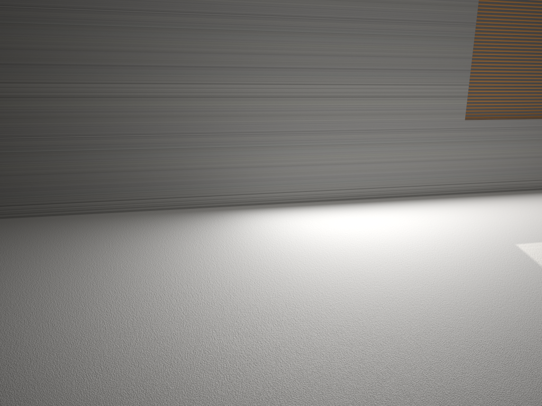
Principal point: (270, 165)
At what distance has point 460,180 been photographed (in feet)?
13.6

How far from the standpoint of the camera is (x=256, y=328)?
2080 millimetres

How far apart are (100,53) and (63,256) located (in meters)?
1.40

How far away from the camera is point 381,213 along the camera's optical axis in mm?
3615

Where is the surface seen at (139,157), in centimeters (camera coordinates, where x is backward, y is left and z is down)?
(-347, 97, -6)

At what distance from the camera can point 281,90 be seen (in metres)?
3.59

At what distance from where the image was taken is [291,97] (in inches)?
143

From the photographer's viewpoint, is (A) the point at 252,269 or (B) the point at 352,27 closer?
(A) the point at 252,269

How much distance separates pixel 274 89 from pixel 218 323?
198cm

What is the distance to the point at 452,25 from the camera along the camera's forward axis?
3.78 meters

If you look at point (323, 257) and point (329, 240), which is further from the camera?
point (329, 240)

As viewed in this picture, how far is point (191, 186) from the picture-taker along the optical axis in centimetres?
361

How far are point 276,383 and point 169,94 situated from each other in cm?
227

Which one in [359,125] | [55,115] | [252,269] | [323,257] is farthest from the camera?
[359,125]

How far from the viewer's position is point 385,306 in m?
2.28

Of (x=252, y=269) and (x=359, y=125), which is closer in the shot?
(x=252, y=269)

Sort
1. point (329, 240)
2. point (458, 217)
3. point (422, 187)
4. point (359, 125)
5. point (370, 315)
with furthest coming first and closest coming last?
point (422, 187) → point (359, 125) → point (458, 217) → point (329, 240) → point (370, 315)

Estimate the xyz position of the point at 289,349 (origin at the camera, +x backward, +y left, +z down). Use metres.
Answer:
(-1.93, -0.08, 0.76)

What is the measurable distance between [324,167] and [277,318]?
1.85 m

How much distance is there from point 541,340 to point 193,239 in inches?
78.0

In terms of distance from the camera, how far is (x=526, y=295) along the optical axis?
95.0 inches

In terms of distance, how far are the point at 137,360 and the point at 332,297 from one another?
979 millimetres

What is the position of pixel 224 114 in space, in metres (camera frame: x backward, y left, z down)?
(-3.54, 0.35, -0.38)
